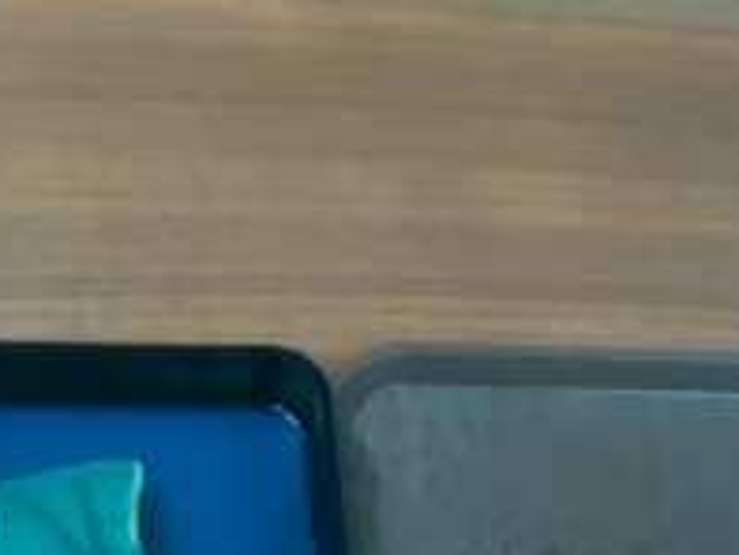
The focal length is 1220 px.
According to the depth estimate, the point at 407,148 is 0.68 m from the camera.
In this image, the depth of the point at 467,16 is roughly 0.77 m.
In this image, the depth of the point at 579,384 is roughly 0.59 m.
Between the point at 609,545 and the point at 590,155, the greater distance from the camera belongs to the point at 590,155.
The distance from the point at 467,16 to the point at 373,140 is 0.13 m.
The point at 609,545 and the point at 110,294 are 0.26 m apart.
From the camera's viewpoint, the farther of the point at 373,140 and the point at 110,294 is the point at 373,140.
